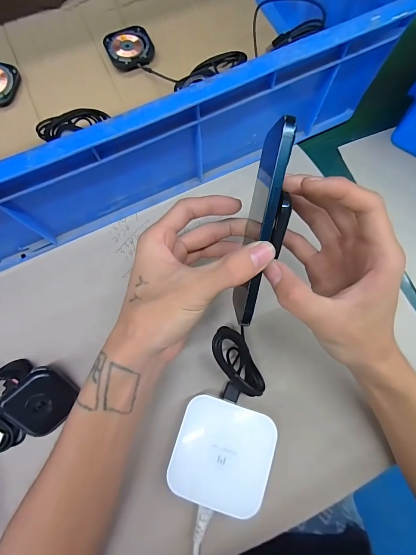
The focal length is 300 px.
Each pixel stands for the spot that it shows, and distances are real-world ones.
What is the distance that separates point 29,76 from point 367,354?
51.7 cm

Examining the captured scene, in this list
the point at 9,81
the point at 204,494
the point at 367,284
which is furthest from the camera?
the point at 9,81

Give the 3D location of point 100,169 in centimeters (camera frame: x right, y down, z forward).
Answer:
(-9.8, -9.8, 27.0)

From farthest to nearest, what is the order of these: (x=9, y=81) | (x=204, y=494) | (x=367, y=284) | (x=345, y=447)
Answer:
(x=9, y=81) → (x=345, y=447) → (x=204, y=494) → (x=367, y=284)

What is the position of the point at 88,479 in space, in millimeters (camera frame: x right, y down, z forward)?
(-85, 144, 210)

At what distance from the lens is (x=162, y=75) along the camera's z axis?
0.392m

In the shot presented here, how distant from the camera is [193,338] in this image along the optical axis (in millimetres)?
318

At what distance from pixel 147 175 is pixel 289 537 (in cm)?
47.2

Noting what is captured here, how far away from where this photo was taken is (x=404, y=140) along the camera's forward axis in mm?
353

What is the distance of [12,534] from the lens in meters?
0.210

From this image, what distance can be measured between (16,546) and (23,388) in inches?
4.62

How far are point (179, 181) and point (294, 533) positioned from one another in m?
0.463

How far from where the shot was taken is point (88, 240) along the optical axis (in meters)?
0.353

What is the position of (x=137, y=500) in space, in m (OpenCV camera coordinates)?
(-0.068, 0.214, 0.284)

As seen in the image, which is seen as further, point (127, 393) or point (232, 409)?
point (232, 409)

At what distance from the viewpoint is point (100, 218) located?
0.348 meters

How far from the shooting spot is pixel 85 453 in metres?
0.206

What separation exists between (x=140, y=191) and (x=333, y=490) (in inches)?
14.39

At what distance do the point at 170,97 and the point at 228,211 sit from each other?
0.099 m

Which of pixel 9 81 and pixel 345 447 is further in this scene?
pixel 9 81

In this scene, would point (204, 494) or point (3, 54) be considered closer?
point (204, 494)

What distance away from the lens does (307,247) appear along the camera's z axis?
254mm

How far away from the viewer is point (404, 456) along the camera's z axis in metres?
0.260
